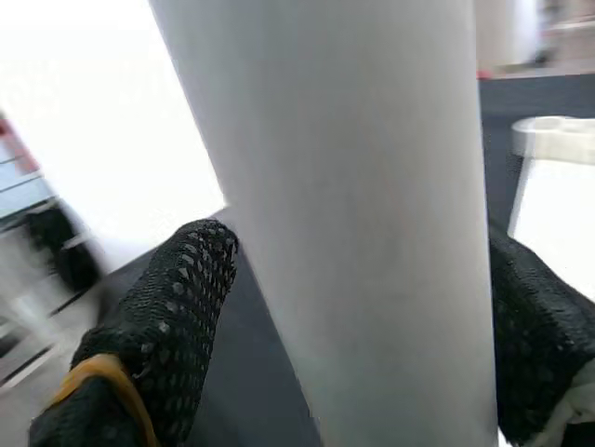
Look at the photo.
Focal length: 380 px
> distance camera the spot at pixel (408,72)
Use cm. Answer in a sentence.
The camera is separated from the spot at pixel (408,72) by 3.8 centimetres.
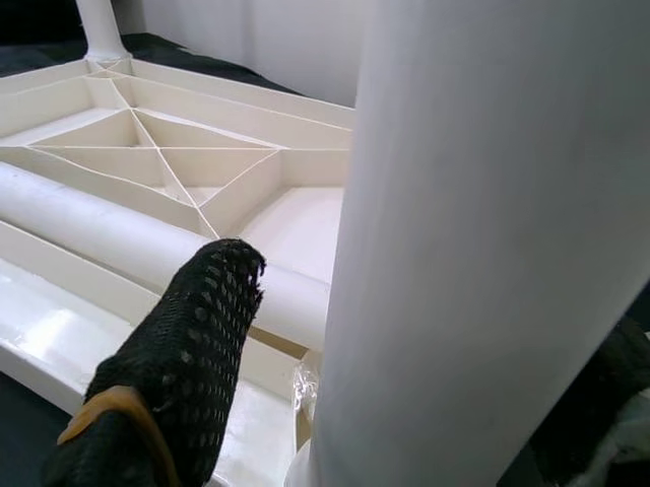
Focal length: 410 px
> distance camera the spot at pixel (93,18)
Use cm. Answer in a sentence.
The camera is separated from the spot at pixel (93,18) by 42.3 centimetres.
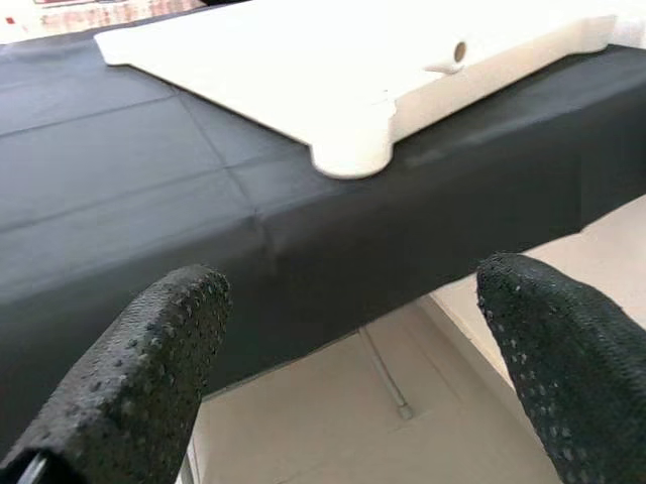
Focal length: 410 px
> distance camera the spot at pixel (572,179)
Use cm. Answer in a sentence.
The camera is separated from the spot at pixel (572,179) by 29.8 centimetres.
